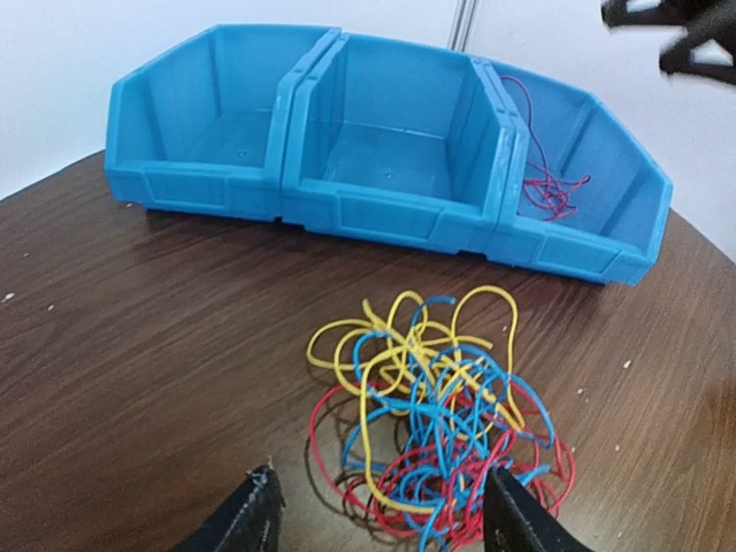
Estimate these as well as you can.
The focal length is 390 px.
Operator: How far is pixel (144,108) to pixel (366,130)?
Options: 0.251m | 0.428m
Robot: 0.251m
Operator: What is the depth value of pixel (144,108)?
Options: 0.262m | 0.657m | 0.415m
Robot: 0.262m
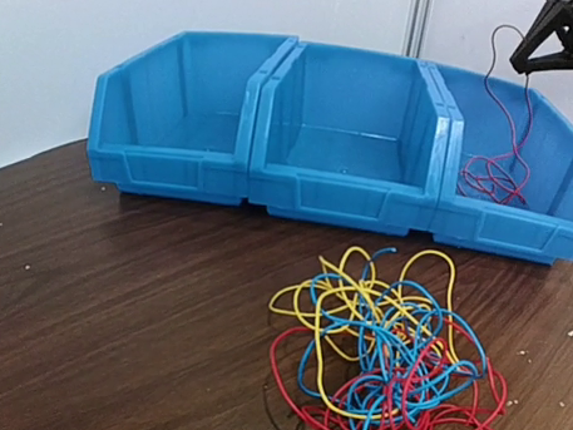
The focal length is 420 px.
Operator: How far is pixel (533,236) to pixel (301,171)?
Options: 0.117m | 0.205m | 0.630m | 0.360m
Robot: 0.205m
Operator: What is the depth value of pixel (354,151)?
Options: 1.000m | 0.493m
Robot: 0.493m
